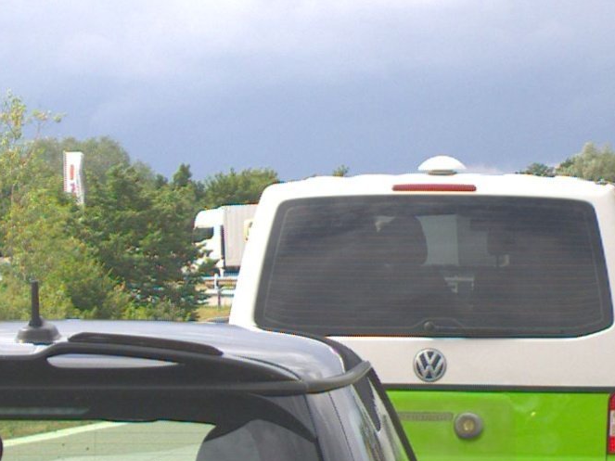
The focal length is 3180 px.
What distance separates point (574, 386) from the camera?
12530 mm

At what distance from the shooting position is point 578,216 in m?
12.7

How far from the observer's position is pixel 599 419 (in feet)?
41.0

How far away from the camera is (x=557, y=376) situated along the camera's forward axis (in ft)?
41.1

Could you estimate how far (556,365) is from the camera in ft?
41.1

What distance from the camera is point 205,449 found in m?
5.39

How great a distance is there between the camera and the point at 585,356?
41.1 ft

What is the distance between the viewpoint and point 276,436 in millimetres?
5298

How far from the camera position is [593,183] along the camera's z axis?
14972 millimetres
